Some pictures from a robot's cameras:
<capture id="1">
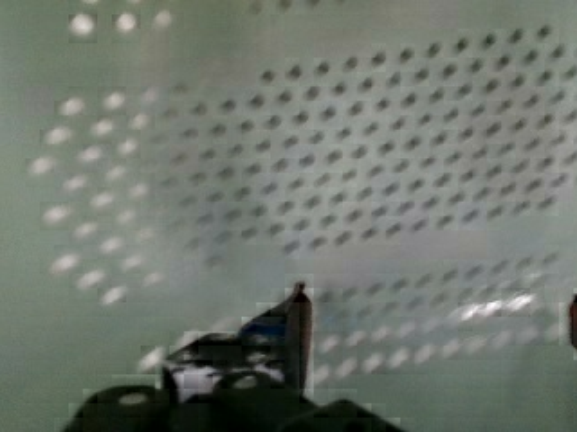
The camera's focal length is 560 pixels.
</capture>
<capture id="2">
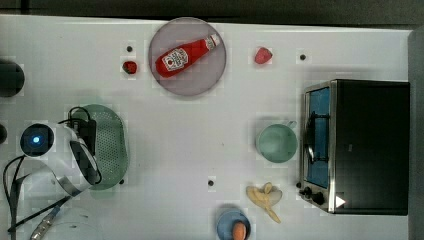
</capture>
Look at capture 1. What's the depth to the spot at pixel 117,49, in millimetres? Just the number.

181

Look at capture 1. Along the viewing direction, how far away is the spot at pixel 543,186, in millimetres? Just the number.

187

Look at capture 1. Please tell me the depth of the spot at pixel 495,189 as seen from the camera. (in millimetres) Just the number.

188

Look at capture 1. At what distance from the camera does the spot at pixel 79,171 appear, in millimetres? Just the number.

188

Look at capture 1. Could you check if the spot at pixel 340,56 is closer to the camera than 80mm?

nope

